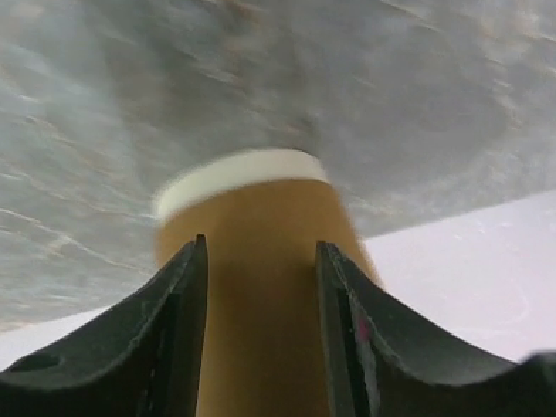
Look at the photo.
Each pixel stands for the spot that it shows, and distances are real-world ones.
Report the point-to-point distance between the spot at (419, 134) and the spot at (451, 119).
0.012 meters
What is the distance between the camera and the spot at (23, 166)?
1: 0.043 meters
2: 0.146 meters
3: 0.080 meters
2
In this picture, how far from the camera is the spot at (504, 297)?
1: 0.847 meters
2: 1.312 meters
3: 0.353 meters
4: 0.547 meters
3
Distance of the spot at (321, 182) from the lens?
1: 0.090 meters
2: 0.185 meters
2
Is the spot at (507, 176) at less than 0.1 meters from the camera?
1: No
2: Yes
1
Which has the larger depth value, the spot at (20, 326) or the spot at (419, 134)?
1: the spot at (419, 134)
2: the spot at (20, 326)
2
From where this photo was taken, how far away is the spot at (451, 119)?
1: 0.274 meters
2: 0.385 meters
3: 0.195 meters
3
